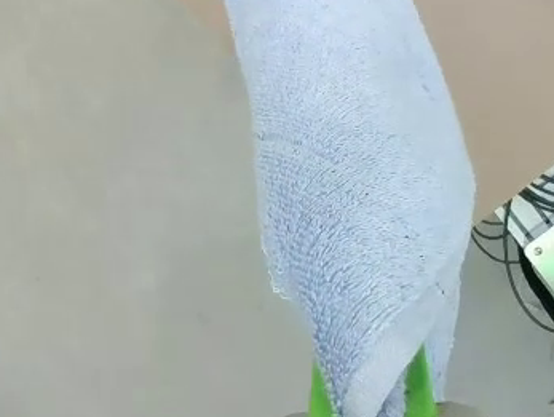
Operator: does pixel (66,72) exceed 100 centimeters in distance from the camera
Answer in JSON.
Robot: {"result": true}
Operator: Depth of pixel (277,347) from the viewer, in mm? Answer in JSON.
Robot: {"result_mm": 1659}
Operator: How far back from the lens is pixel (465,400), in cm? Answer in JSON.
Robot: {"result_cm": 164.5}
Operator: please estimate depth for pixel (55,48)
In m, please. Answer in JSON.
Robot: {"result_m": 1.511}
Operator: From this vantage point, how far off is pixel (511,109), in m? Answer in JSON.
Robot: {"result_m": 0.493}
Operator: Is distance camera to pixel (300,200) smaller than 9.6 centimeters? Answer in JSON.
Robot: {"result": false}
